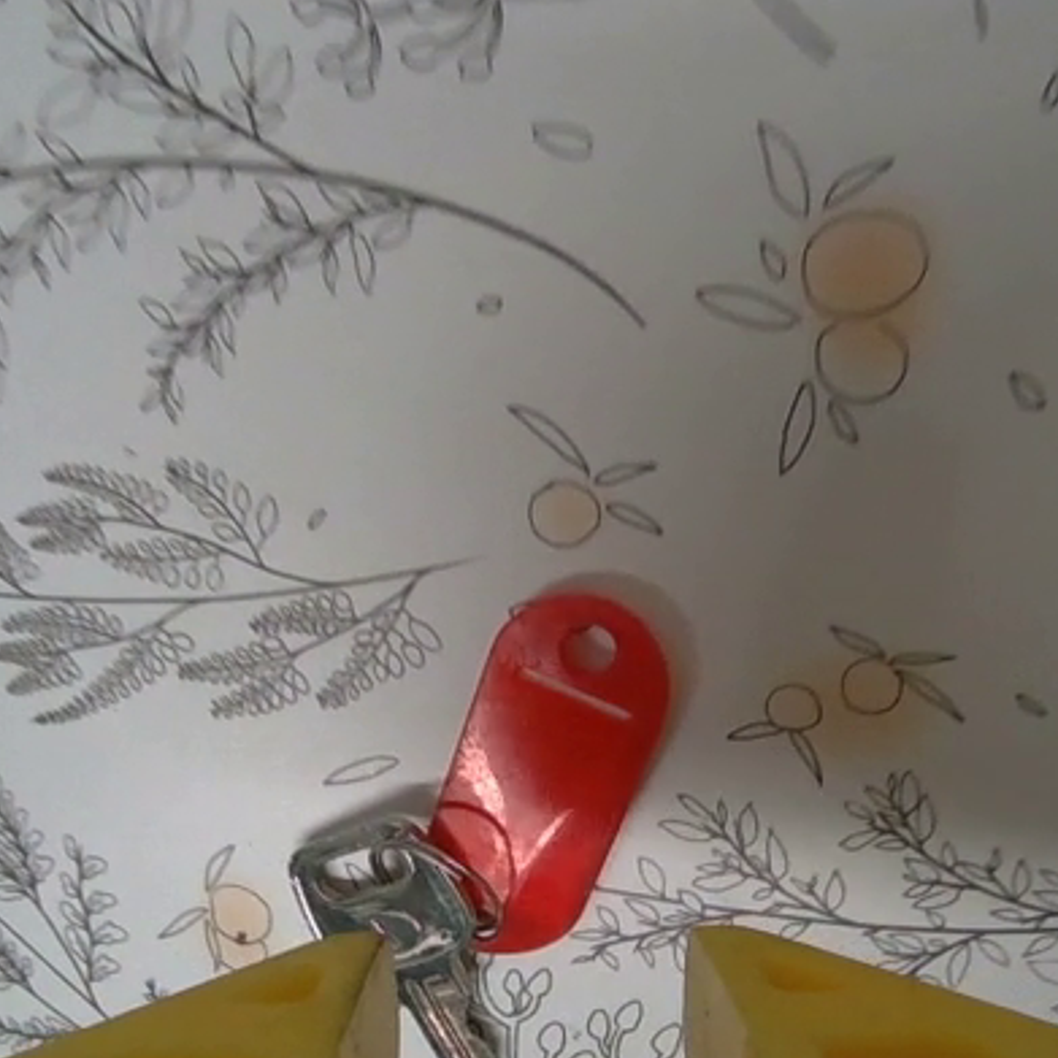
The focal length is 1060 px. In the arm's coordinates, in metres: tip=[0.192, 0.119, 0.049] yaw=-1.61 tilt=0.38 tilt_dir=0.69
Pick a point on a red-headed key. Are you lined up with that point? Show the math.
Red-headed key: pixel (556, 731)
Where the gripper would land: (612, 824)
Error right in the image ≈ -0.007 m
Error up in the image ≈ 0.011 m
Image right, in the arm's axes = (cos(yaw), sin(yaw)) = (cos(-1.61), sin(-1.61)) = (-0.039, -0.999)
Image up, in the arm's axes = (-sin(yaw), cos(yaw)) = (0.999, -0.039)
Move = error right × image right + error up × image up = -0.007 × (-0.039, -0.999) + 0.011 × (0.999, -0.039) = (0.011, 0.007) m
New position = tip + move = (0.192, 0.119) + (0.011, 0.007) = (0.203, 0.126) m
Length of the move = √(0.011² + 0.007²) = 0.013 m
Lined up (within 0.02 m)? 0.013 < 0.02, so yes
